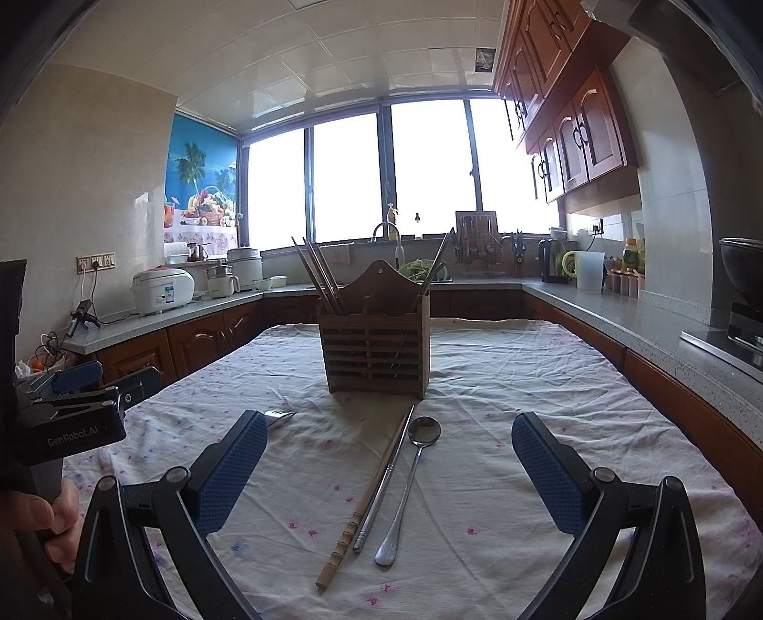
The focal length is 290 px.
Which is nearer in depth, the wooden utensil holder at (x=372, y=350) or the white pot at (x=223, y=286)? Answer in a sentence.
I'd say the wooden utensil holder.
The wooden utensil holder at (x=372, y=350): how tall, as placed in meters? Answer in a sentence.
I'd say 0.158 m.
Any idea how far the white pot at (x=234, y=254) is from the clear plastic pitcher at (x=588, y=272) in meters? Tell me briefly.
2.060 m or so.
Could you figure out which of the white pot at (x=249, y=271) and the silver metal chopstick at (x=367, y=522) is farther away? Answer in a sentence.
I think the white pot.
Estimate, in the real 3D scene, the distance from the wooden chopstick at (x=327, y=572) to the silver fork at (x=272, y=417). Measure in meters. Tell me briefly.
roughly 0.222 m
